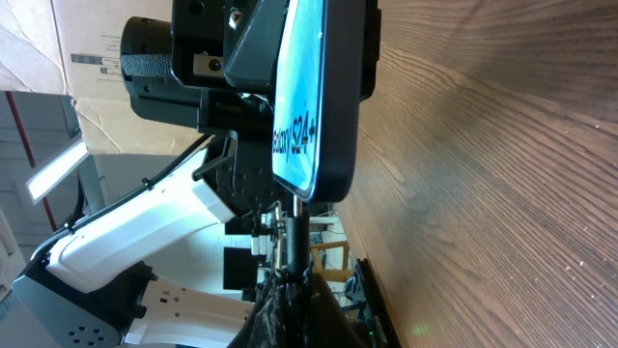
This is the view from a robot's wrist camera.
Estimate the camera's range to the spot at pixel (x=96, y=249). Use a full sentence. The z-distance from the camera to the spot at pixel (x=96, y=249) is 30.1 cm.
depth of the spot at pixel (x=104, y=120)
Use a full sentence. The camera is separated from the spot at pixel (x=104, y=120) by 77.4 cm.
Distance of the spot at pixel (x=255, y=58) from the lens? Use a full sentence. The camera's distance to the spot at pixel (x=255, y=58) comes out to 12.2 cm.
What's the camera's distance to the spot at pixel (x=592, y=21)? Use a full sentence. The camera is separated from the spot at pixel (x=592, y=21) by 20.0 cm.
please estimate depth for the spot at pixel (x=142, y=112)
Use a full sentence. The estimated depth of the spot at pixel (x=142, y=112) from the camera is 23.9 cm.
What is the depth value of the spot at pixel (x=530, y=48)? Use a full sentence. The spot at pixel (x=530, y=48) lies at roughly 24.4 cm from the camera.
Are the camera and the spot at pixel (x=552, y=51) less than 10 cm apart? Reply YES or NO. NO
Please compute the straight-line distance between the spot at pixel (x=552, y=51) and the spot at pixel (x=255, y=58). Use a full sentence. In the real scene, the spot at pixel (x=552, y=51) and the spot at pixel (x=255, y=58) are separated by 22.9 cm, point to point.
